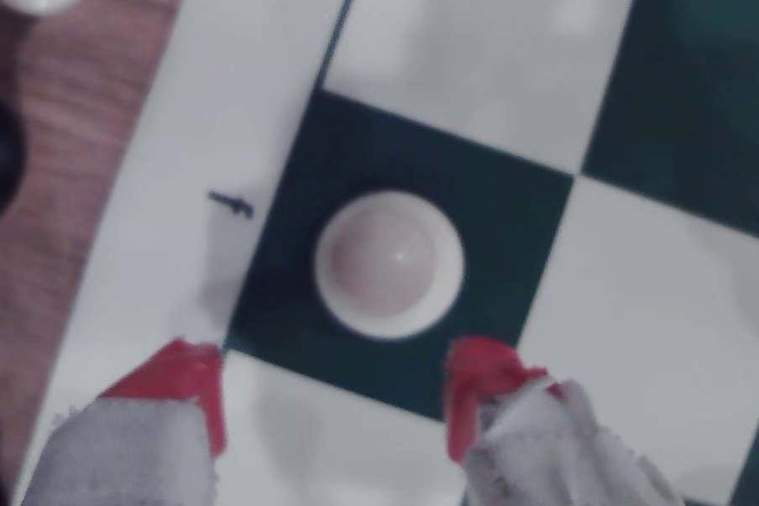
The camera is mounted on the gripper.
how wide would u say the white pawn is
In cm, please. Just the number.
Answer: 1.9
